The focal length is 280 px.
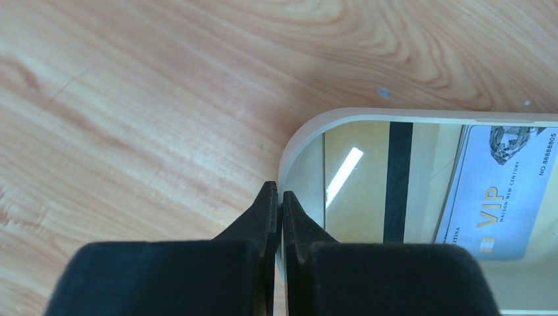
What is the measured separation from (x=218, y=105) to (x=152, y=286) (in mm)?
140

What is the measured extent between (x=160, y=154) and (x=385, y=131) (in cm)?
13.1

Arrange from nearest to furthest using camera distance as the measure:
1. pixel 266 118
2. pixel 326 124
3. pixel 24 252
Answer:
pixel 326 124, pixel 266 118, pixel 24 252

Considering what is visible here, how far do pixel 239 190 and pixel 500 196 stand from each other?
0.157m

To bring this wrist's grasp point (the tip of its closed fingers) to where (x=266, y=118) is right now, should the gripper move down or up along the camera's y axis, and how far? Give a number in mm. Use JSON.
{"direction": "up", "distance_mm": 43}

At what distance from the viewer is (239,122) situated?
165mm

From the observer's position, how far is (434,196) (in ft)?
0.547

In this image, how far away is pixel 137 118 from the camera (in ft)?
0.538

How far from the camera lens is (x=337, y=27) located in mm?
151

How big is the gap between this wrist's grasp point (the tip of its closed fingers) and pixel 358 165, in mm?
47

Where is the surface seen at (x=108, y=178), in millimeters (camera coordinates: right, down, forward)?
(-109, 11, 174)

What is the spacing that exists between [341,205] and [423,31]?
0.345ft

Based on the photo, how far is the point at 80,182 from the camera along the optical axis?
0.574ft

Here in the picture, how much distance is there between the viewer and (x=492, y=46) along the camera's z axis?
6.02 inches

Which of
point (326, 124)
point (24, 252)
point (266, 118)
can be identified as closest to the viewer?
point (326, 124)

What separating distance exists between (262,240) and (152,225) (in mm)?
130

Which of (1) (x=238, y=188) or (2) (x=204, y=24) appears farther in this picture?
(1) (x=238, y=188)

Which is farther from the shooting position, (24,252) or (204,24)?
(24,252)

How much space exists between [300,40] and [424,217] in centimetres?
12.6

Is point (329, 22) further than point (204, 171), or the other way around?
point (204, 171)

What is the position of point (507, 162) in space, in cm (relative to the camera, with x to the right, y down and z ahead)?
(12.8, 0.1, 16.1)

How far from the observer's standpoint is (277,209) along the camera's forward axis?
4.97 inches

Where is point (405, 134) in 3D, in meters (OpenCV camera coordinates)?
(0.066, -0.014, 0.155)

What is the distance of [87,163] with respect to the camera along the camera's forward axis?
0.172m

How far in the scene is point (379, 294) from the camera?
0.032m

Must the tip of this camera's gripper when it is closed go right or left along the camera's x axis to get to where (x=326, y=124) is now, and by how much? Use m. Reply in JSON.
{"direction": "right", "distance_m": 0.022}

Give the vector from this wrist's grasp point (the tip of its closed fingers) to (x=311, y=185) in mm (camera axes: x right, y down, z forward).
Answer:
(16, -5, 13)
